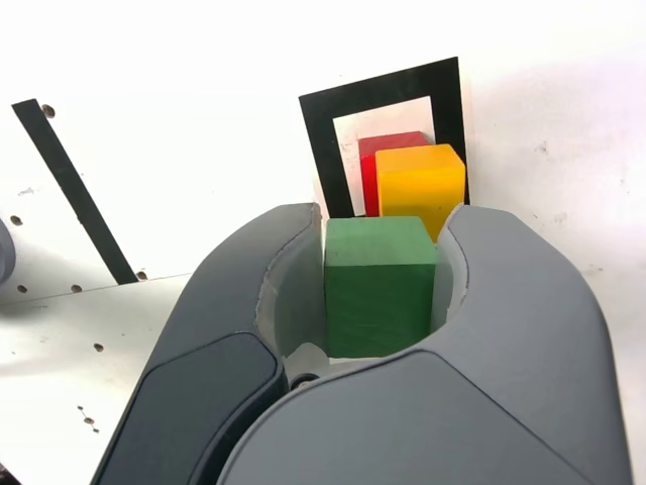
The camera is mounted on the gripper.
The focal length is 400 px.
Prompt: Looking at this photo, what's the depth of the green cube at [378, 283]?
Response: Approximately 12.1 centimeters

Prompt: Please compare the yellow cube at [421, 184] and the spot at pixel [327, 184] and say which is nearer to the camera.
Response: The yellow cube at [421, 184]

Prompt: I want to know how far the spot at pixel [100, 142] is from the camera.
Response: Approximately 27.1 centimeters

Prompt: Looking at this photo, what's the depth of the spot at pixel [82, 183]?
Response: Approximately 28.7 centimeters

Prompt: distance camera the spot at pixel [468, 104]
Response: Approximately 24.2 centimeters

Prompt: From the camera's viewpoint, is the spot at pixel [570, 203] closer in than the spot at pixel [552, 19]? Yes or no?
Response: No

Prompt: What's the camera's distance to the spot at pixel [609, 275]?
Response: Approximately 28.9 centimeters

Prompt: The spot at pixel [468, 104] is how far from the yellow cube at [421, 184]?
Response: Approximately 9.3 centimeters

